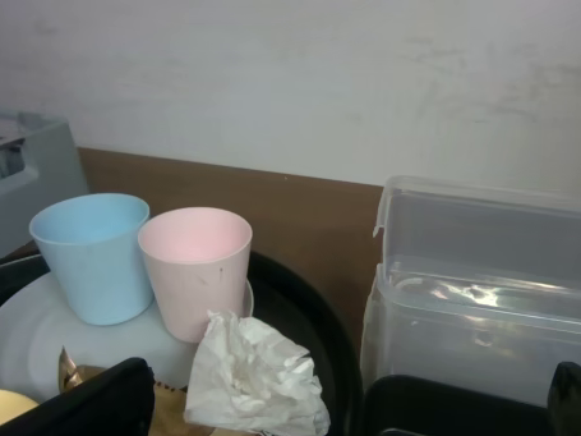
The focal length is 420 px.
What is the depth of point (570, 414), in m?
0.086
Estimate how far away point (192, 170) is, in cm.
62.6
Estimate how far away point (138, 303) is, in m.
0.334
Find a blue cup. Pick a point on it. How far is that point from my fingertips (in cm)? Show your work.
Where the fingertips would meet: pixel (347, 381), depth ~ 9.5 cm
Blue cup: pixel (84, 229), depth ~ 32.8 cm
Ahead = object depth - fingertip depth = 32.8 - 9.5 = 23.3 cm
Right of the fingertips ~ -21.0 cm
Down from the fingertips ~ -3.4 cm
Straight-line distance = sqrt(ahead**2 + right**2 + down**2) = sqrt(23.3**2 + (-21.0)**2 + (-3.4)**2) = 31.6 cm
